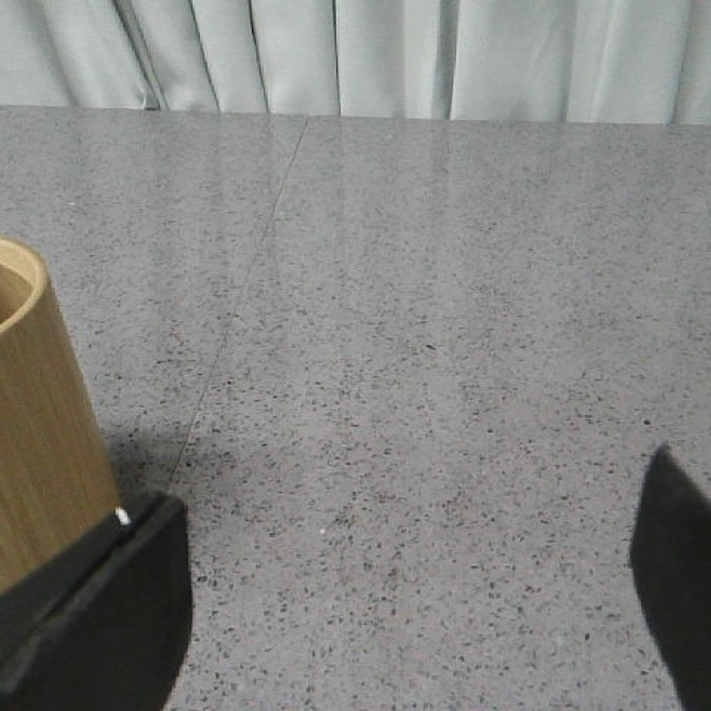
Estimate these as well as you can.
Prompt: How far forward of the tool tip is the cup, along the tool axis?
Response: 12 cm

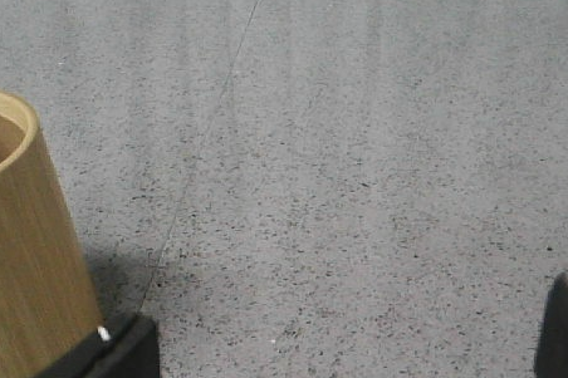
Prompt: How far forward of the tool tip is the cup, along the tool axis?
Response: 12 cm

